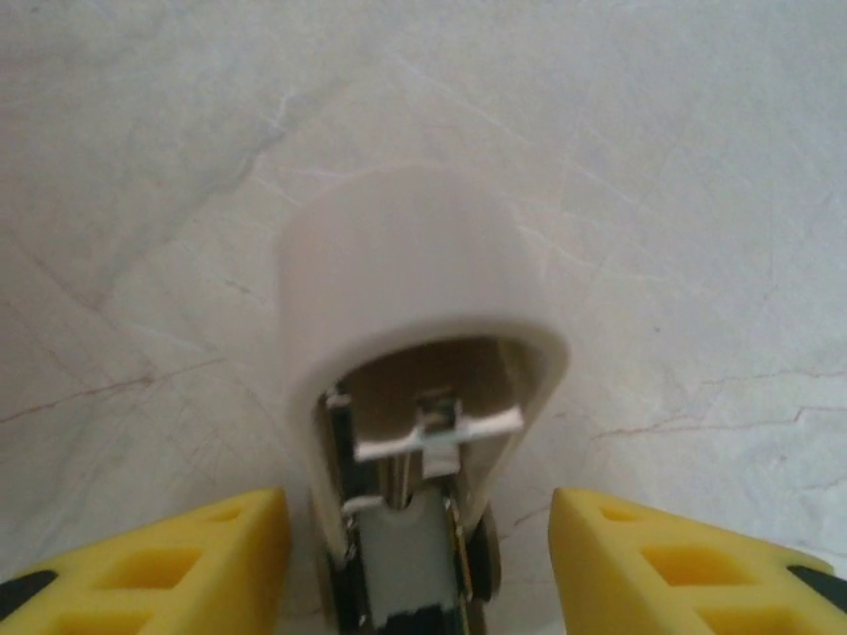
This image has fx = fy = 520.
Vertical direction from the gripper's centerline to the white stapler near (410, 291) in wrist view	Up.
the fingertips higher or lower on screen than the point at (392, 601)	Higher.
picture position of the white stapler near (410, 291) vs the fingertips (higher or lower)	Higher.
